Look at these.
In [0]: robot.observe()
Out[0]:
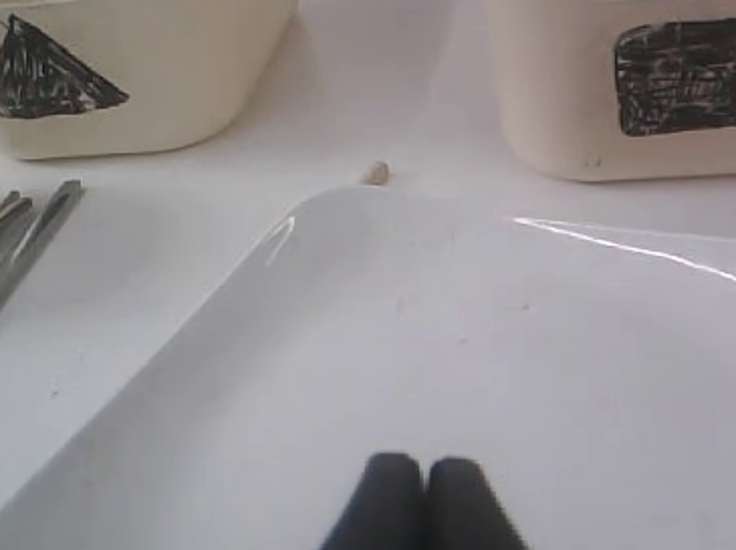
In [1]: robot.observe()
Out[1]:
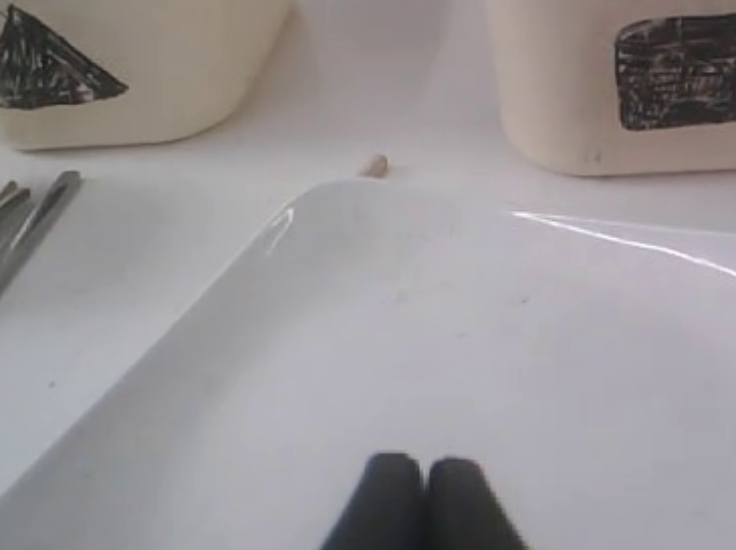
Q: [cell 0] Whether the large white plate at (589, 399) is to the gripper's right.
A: yes
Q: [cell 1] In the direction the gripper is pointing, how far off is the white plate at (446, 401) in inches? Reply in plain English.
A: 8.1 inches more.
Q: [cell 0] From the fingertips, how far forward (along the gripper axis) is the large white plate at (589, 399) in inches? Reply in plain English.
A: Close to 7.8 inches.
